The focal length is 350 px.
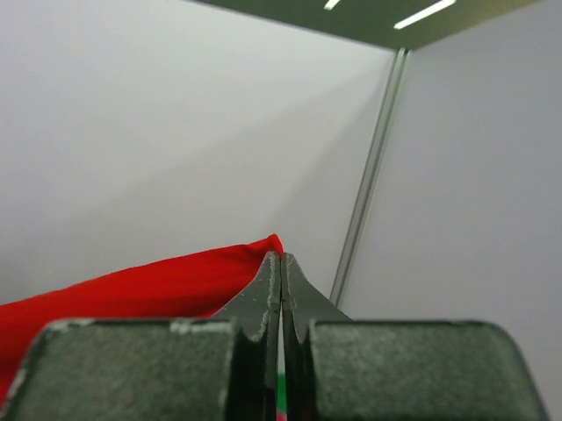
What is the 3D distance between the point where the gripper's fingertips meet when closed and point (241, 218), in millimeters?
692

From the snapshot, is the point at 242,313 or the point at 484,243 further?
the point at 484,243

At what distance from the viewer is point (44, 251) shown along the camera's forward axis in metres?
0.791

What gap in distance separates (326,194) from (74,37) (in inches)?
24.55

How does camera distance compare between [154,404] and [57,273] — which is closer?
[154,404]

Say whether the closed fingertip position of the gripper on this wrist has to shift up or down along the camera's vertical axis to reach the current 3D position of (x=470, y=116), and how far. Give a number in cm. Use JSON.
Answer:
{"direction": "up", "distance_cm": 17.8}

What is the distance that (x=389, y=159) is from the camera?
76.4 centimetres

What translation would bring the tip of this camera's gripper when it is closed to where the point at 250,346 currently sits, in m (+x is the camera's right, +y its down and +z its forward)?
(-0.002, -0.003, -0.107)

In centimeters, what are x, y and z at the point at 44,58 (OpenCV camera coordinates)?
(-47.8, -31.1, 67.6)

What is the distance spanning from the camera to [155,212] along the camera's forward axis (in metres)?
0.800

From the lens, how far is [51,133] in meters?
0.718

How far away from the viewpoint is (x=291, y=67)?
0.746 meters

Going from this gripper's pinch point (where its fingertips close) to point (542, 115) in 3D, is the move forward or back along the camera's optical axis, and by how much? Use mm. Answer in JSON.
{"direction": "forward", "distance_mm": 284}

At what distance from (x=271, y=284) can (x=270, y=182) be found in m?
0.720

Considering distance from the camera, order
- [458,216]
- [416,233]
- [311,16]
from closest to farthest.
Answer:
[458,216] → [416,233] → [311,16]

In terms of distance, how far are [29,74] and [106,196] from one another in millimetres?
277

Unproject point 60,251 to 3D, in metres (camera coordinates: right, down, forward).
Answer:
(-0.525, 0.087, 0.796)

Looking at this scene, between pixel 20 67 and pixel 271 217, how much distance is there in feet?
1.966

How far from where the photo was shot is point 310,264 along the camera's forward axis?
0.893 meters

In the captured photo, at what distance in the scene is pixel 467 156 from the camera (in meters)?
0.546

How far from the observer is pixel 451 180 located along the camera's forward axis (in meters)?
0.573

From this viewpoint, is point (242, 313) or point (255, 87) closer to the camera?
point (242, 313)

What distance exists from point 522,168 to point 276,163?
49.1cm

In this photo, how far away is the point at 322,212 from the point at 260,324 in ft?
2.587

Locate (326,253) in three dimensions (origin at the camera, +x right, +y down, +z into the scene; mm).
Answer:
(108, 102, 890)

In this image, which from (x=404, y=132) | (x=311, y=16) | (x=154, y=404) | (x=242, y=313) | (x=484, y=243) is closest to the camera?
(x=154, y=404)

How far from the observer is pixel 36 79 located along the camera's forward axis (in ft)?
2.244
